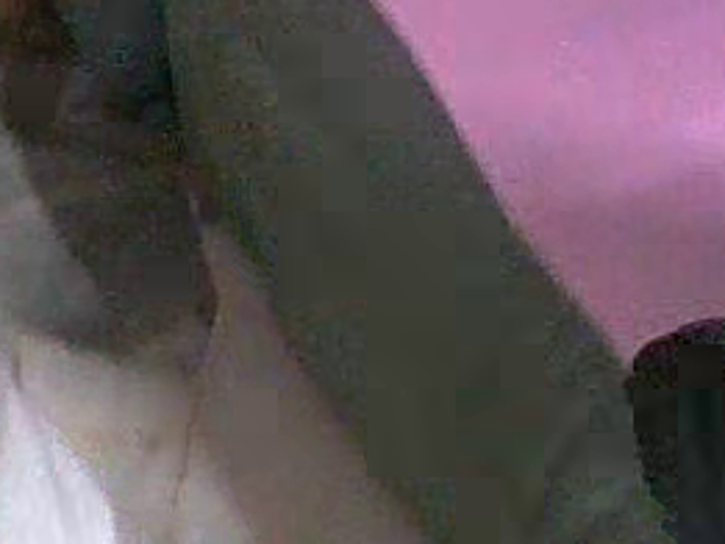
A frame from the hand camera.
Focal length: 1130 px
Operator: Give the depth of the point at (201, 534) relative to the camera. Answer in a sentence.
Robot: Its depth is about 819 millimetres.
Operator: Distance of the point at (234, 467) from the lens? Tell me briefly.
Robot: 852 millimetres or so.
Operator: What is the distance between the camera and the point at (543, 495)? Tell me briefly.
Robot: About 597 millimetres.
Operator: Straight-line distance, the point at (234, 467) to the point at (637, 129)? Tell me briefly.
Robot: Roughly 453 millimetres.
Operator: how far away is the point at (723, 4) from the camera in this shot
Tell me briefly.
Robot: Somewhere near 572 millimetres.
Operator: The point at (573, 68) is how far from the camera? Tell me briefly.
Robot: Somewhere near 526 millimetres.
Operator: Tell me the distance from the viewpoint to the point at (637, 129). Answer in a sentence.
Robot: I'd estimate 514 millimetres.
